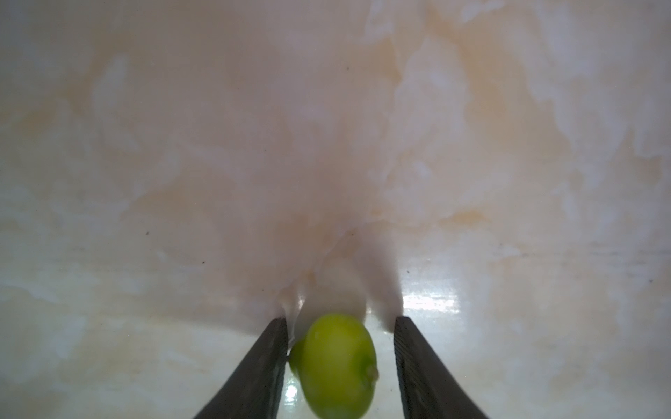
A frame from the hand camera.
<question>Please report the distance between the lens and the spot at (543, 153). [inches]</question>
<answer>3.2 in.</answer>
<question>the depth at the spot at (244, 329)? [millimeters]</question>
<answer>96 mm.</answer>
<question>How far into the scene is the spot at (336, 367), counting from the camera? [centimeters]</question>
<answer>7.9 cm.</answer>
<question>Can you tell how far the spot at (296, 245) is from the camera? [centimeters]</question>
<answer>8.7 cm.</answer>
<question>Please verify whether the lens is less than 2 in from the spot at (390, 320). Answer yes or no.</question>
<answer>No.</answer>
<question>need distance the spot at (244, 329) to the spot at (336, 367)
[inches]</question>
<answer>1.6 in.</answer>
